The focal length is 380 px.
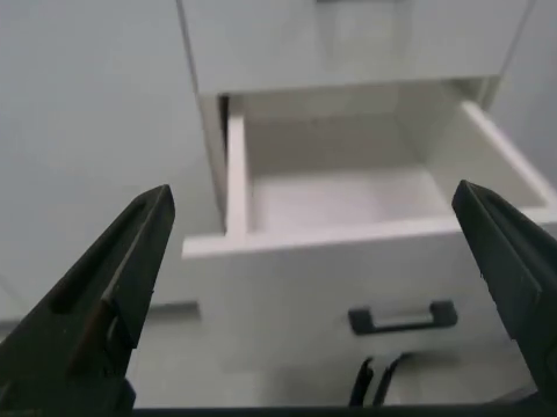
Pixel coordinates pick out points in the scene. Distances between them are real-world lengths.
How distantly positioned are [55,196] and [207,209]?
201mm

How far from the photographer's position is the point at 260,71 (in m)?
0.417

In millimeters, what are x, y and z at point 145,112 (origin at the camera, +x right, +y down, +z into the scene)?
(-155, -111, 436)

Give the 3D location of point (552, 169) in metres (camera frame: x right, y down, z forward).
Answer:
(0.444, -0.063, 0.590)

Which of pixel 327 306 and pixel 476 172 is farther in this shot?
pixel 476 172

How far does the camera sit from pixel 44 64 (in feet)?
1.268

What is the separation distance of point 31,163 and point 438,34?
50.6 centimetres

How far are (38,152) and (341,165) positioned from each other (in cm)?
41.0

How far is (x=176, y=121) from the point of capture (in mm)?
448

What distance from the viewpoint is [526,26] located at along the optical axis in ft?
1.371

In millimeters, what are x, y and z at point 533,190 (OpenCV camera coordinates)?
(250, -18, 359)

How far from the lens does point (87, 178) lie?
1.604 feet

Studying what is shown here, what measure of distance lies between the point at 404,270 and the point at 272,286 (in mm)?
113

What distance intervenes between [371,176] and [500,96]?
0.199 m

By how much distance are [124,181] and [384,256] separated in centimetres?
35.9

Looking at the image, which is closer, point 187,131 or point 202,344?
point 187,131

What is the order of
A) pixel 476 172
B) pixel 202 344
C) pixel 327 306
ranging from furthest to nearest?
pixel 202 344 → pixel 476 172 → pixel 327 306

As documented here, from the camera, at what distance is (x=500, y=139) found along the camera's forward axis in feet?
1.367

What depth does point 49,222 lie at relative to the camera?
0.531m

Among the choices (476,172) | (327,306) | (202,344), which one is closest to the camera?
(327,306)

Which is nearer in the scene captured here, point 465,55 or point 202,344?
point 465,55

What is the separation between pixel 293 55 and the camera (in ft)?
1.343

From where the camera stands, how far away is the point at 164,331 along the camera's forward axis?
30.17 inches
